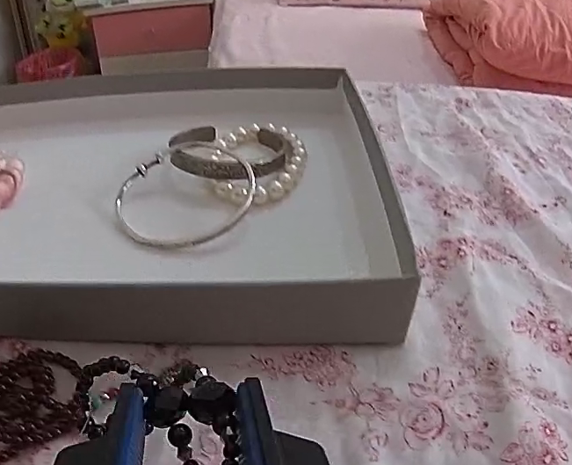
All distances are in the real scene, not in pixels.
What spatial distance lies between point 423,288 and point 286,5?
1603 millimetres

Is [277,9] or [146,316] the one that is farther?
[277,9]

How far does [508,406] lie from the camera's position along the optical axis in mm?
181

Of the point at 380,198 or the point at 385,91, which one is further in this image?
the point at 385,91

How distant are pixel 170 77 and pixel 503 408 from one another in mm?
283

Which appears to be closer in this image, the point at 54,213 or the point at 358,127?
the point at 54,213

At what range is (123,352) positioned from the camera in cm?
20.0

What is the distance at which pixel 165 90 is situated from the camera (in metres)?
0.35

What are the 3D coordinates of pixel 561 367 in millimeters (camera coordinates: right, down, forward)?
(115, 52, 198)

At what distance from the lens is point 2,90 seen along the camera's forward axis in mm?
343

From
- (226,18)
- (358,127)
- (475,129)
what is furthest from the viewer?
(226,18)

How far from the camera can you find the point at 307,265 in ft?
0.79

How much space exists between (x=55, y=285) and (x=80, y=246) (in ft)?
0.24

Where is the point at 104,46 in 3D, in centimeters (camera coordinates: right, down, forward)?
(-64.3, -69.7, 183.7)

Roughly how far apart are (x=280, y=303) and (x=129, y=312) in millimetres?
55

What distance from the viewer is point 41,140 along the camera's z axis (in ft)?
1.10

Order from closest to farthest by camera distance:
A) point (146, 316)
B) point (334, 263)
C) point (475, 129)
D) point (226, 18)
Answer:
point (146, 316)
point (334, 263)
point (475, 129)
point (226, 18)

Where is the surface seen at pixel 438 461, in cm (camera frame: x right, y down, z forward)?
(5.4, 7.5, 16.7)

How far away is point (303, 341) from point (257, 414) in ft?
0.34

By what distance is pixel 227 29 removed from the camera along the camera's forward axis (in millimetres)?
1487

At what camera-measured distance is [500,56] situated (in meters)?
1.01

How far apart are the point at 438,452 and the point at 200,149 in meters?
0.22

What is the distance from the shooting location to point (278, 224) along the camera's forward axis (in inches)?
10.40
